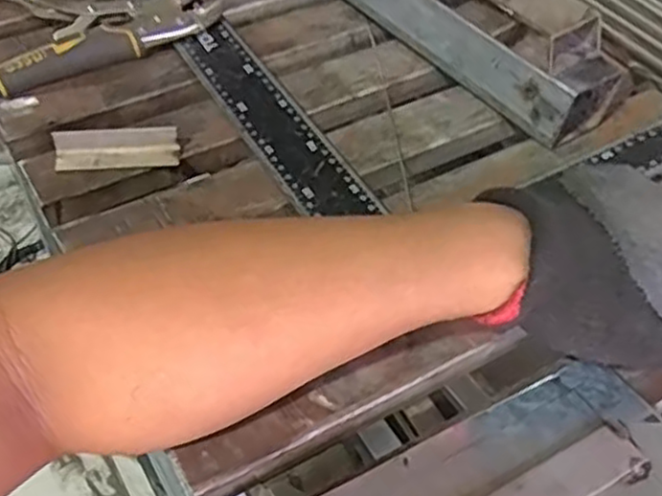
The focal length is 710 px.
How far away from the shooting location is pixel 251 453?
0.345 meters

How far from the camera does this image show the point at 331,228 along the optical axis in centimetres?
34.4

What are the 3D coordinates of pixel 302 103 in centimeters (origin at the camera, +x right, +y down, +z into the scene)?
(-2.3, -10.5, 53.9)

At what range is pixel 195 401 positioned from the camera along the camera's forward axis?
0.317 metres

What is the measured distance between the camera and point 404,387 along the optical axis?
38.0 cm

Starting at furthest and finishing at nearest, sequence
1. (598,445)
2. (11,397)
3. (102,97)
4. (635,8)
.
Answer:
(635,8) → (102,97) → (598,445) → (11,397)

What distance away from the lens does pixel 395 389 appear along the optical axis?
1.237ft

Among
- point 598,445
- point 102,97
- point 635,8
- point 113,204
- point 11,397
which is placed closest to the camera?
point 11,397

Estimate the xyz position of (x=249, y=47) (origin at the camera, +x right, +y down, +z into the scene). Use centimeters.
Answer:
(-6.6, -15.7, 57.5)

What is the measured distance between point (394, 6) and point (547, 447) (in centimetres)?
37.4

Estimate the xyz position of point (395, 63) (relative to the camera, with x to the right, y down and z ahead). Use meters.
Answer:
(0.049, -0.143, 0.580)

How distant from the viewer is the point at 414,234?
33.9 cm

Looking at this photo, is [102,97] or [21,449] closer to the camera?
[21,449]

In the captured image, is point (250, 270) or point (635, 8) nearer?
point (250, 270)

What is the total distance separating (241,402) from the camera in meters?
0.330

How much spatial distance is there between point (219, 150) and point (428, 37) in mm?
187

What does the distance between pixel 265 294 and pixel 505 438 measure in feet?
0.471

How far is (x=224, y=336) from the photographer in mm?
315

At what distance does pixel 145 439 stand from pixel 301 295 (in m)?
0.099

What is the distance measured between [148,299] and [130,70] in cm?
29.2

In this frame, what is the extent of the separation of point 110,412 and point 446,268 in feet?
0.550

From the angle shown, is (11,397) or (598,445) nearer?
(11,397)

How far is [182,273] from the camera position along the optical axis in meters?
0.322
